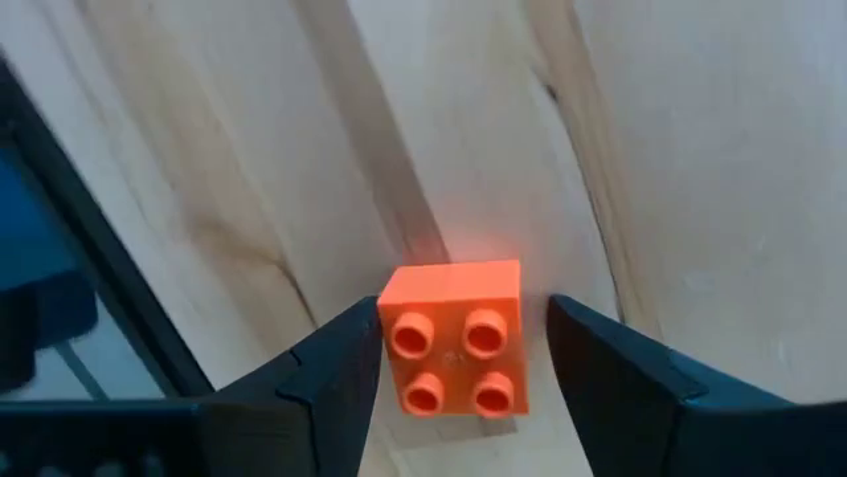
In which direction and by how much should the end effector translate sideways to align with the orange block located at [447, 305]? left 7 mm
